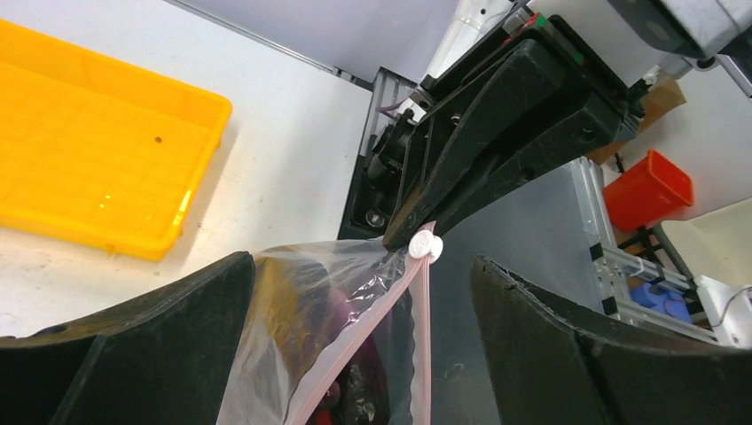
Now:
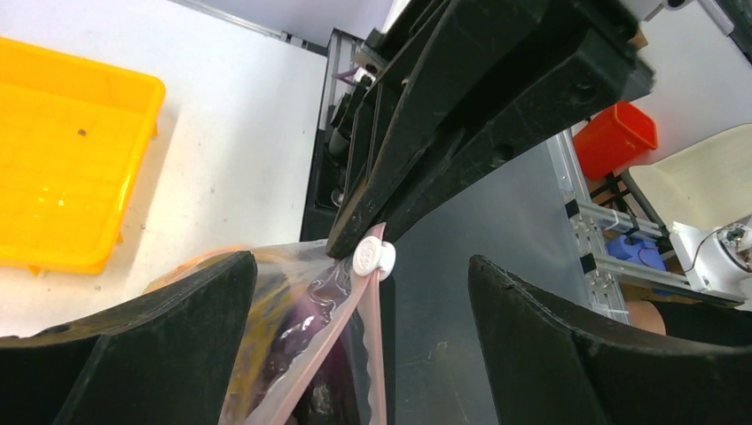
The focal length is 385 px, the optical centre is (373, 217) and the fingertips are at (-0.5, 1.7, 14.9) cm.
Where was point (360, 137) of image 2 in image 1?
[412, 158]
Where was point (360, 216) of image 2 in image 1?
[415, 216]
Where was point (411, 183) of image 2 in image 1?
[456, 193]
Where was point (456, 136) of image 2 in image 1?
[492, 160]
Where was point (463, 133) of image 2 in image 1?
[497, 158]
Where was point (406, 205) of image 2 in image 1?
[451, 210]
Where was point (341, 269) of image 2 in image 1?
[397, 256]
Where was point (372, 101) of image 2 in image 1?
[424, 130]
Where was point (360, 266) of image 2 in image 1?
[415, 251]
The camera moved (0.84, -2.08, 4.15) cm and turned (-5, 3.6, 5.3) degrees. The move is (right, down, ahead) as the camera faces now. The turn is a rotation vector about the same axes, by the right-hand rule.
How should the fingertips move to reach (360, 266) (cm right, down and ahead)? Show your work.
Match in image 1: (415, 251)
Lens distortion: small
Without the rotation = (415, 251) rotated by (5, -3.6, -5.3) degrees = (392, 214)
Parallax in y = 214 - 266 = -52 px
Pixels from centre = 214 - 217 = -3 px
Depth = (focal length * move down - pixels from centre * move ahead) / parallax = (385 * (-2.08) - (-3) * 4.15) / (-52) = (-800.8 - (-12.45)) / (-52) = -788.35 / (-52) = 15.2 cm
Right of the camera = (x - centre x) * depth / focal length = (360 - 373) * 15.2 / 385 = -0.5 cm
Down from the camera = (y - centre y) * depth / focal length = (266 - 217) * 15.2 / 385 = 1.9 cm
From the fingertips = (right, down, depth) - fingertips = (-0.5, 1.9, 15.2) - (-0.5, 1.7, 14.9) = (0.0, 0.2, 0.3) cm
Between the fingers? yes
